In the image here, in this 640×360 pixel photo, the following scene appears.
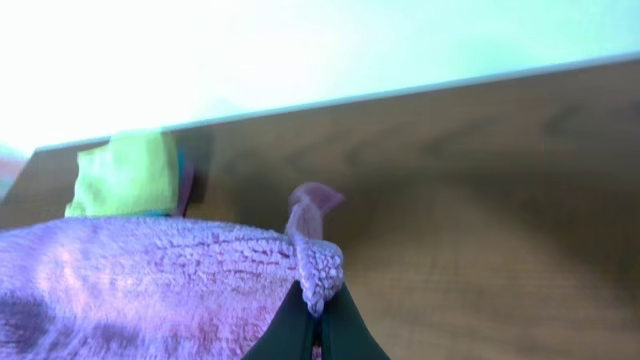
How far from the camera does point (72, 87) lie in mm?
621

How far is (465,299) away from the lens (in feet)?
1.04

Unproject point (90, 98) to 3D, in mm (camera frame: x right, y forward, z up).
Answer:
(-449, 638, 159)

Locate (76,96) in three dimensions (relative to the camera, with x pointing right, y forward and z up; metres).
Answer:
(-0.480, 0.641, 0.164)

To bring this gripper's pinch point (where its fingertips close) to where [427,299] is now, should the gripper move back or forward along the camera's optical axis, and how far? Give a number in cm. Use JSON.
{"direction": "forward", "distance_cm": 23.5}

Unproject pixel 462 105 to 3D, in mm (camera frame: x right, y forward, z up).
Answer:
(190, 422, 96)

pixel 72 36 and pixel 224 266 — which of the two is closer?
pixel 224 266

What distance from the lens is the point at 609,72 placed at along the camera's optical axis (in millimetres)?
371

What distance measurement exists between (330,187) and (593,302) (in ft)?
0.95

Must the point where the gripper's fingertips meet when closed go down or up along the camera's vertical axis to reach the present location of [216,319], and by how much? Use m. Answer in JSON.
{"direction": "down", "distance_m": 0.029}

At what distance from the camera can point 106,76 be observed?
0.58m

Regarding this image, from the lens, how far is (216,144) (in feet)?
1.85

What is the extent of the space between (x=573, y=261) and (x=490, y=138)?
155 millimetres

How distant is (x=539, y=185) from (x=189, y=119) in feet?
1.90

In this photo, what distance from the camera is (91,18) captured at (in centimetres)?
48.9

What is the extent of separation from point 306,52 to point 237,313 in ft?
1.34

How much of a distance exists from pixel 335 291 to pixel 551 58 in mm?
478

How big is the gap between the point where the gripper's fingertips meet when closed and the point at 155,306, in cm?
10.3

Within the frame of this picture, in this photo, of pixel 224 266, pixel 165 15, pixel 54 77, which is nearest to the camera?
pixel 224 266

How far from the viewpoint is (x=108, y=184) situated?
48.0 centimetres

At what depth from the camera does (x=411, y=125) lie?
1.429 ft

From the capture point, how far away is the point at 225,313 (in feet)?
0.47

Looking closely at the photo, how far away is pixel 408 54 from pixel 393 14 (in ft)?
0.20

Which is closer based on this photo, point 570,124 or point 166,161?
point 570,124

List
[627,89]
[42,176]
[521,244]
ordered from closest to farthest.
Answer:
1. [521,244]
2. [627,89]
3. [42,176]

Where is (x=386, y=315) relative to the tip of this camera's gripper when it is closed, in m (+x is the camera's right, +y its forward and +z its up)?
(0.073, 0.241, -0.107)

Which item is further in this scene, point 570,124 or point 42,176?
point 42,176
